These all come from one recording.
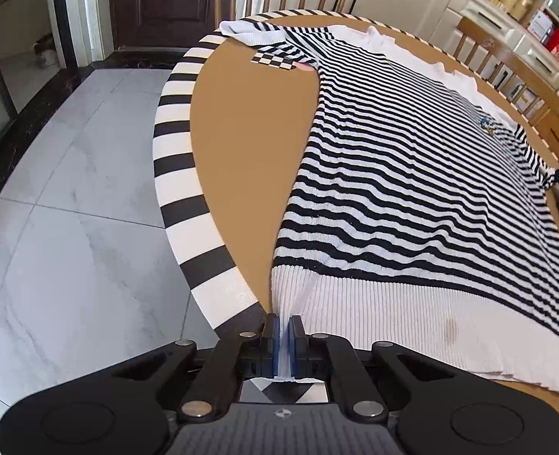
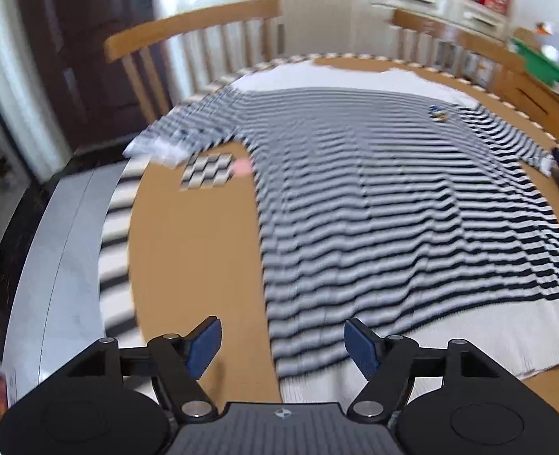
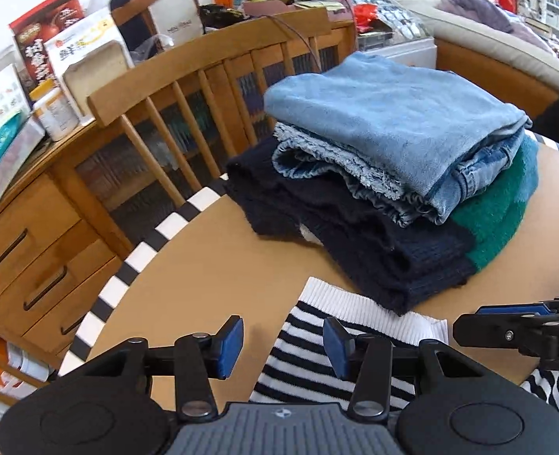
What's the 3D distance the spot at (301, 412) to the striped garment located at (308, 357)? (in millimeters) 119 millimetres
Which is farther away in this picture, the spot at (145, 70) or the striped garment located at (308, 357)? the spot at (145, 70)
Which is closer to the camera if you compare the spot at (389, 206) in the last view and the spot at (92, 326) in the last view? the spot at (389, 206) in the last view
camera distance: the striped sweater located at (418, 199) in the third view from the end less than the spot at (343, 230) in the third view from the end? no
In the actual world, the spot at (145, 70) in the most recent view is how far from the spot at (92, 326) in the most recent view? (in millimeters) 381 millimetres
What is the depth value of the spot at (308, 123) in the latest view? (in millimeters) 198 millimetres
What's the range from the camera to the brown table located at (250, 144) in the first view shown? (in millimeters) 243 millimetres
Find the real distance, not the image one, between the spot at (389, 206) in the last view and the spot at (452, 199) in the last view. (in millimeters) 43 millimetres
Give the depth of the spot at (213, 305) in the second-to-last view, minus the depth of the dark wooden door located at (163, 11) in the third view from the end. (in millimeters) -1124 millimetres
